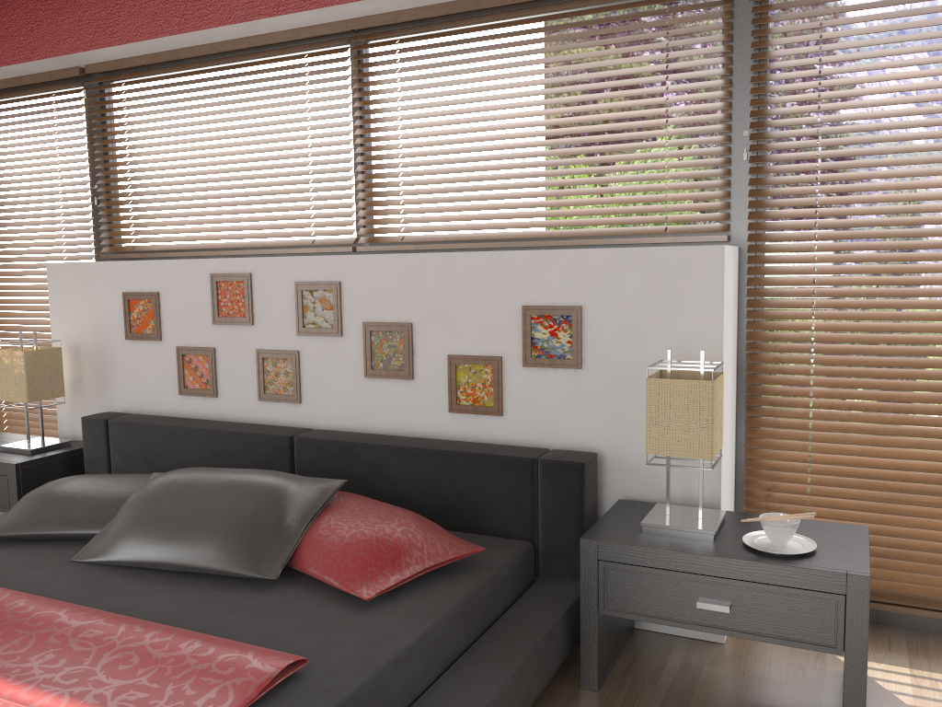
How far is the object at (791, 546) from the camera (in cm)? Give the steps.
Opposite edges: (742, 540), (816, 547)
Physical span ≈ 19.2 cm
Apparent span = sqrt((816 - 742)^2 + (547 - 540)^2) = 74 px
Focal length ≈ 820 px
Depth = focal length * physical span / apparent span = 820 * 19.2 / 74 = 212.8 cm
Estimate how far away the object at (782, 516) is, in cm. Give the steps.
Opposite edges: (741, 519), (815, 515)
Physical span ≈ 19.1 cm
Apparent span = sqrt((815 - 741)^2 + (519 - 515)^2) = 74 px
Depth = focal length * physical span / apparent span = 820 * 19.1 / 74 = 211.6 cm
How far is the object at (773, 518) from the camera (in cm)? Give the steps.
Opposite edges: (740, 520), (815, 515)
Physical span ≈ 19.1 cm
Apparent span = sqrt((815 - 740)^2 + (520 - 515)^2) = 75 px
Depth = focal length * physical span / apparent span = 820 * 19.1 / 75 = 208.8 cm
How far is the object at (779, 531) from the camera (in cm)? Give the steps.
Opposite edges: (760, 523), (799, 523)
Physical span ≈ 10.1 cm
Apparent span = 799 - 760 = 39 px
Depth = focal length * physical span / apparent span = 820 * 10.1 / 39 = 212.4 cm
